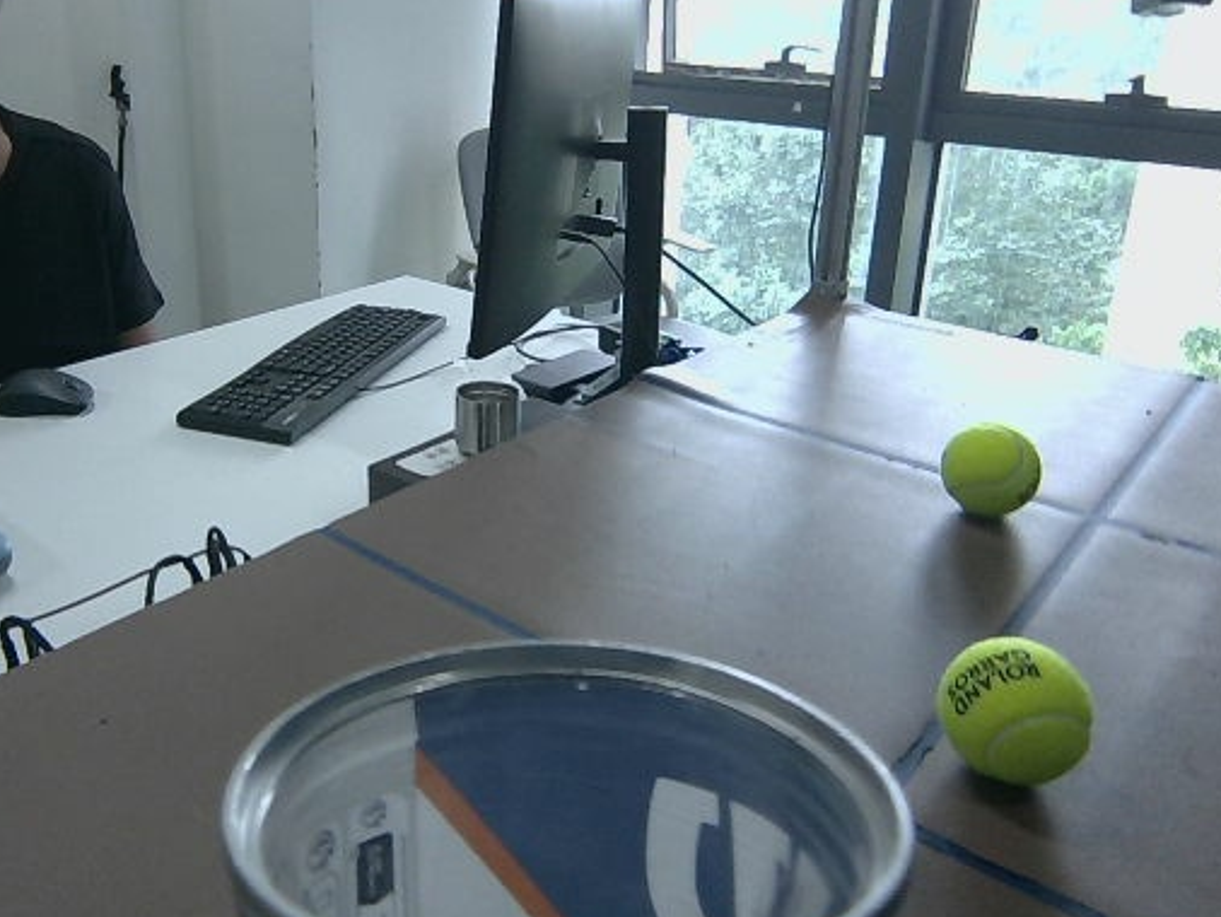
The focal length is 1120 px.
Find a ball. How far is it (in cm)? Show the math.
Location: (1012, 703)
Opposite edges: (965, 760), (1066, 660)
Span in pixels = √((1066 - 965)² + (760 - 660)²) = 142 px
Actual span ≈ 6.7 cm
Distance = focal length × actual span / span in pixels = 1120 × 6.7 / 142 = 52.8 cm
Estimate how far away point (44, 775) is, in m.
0.543
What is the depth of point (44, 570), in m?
0.925
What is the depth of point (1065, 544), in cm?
78.4
